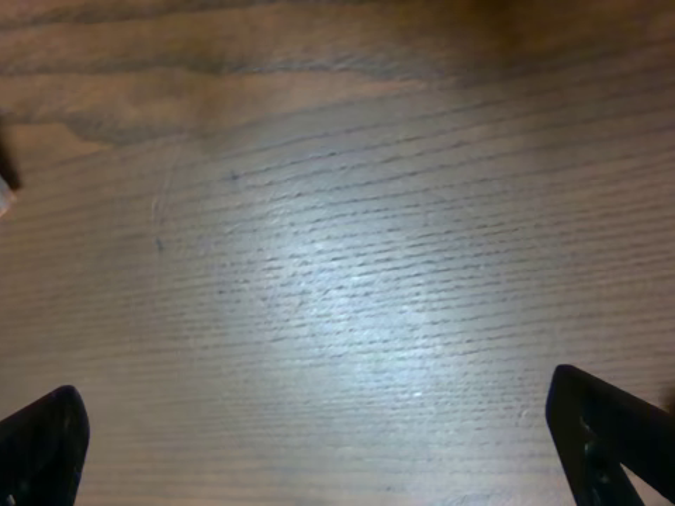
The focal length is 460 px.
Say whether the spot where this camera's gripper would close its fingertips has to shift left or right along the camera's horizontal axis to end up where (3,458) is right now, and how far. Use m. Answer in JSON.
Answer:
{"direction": "left", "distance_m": 0.045}

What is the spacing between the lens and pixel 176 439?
0.663 feet

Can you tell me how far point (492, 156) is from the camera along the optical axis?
0.455 ft

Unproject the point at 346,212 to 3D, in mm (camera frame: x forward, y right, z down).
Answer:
(149, 3, -13)

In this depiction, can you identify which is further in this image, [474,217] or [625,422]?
[474,217]

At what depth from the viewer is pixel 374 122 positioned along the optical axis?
13.5 centimetres

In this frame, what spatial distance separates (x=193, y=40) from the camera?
126mm

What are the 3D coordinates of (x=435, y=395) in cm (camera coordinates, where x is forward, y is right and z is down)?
(18.2, 3.8, 5.6)

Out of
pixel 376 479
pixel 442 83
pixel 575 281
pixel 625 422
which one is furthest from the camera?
pixel 376 479

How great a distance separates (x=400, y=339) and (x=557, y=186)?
7.4cm

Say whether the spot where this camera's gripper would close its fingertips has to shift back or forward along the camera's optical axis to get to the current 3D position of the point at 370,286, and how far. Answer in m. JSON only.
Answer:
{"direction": "forward", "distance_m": 0.066}

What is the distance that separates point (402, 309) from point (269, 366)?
0.058m

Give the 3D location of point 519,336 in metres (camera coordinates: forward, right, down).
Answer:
(0.168, 0.065, 0.030)

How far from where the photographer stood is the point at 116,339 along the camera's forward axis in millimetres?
177

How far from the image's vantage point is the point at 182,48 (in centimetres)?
12.8

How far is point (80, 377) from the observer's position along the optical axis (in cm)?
18.8

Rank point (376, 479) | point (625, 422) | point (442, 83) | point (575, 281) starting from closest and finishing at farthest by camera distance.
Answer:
point (625, 422) < point (442, 83) < point (575, 281) < point (376, 479)

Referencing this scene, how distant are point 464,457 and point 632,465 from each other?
133 mm

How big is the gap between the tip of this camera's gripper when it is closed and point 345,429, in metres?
0.107

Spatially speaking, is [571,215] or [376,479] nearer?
[571,215]

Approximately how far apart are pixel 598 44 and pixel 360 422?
0.154 metres

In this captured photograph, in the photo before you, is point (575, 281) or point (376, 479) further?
point (376, 479)

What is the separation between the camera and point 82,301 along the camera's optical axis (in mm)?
170

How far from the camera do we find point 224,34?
126 mm

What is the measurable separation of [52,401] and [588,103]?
0.491 feet

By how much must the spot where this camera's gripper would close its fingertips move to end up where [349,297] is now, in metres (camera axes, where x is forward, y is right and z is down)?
(0.069, 0.011, -0.019)

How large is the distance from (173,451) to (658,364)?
0.659 feet
